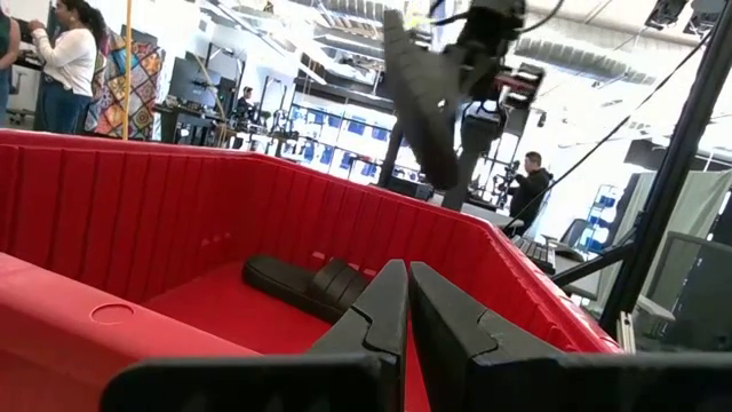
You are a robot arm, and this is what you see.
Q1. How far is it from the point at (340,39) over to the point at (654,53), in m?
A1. 4.11 meters.

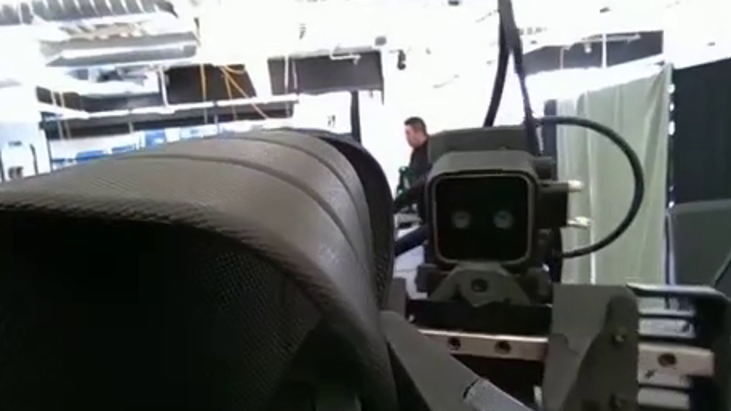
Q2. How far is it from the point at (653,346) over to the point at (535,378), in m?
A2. 0.05 meters.

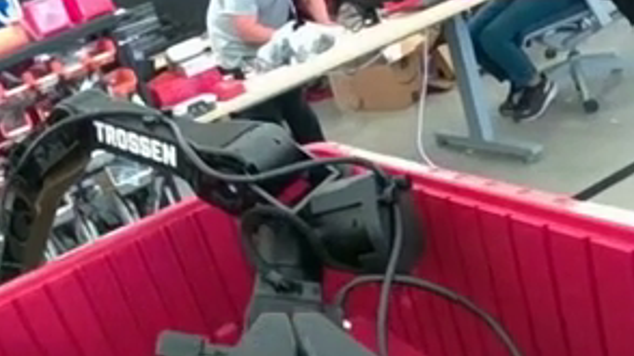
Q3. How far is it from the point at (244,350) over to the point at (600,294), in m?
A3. 0.35 meters.

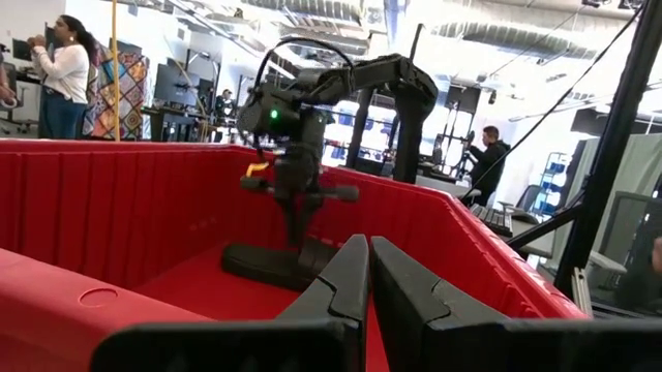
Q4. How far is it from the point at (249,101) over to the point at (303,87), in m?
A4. 0.08 meters.

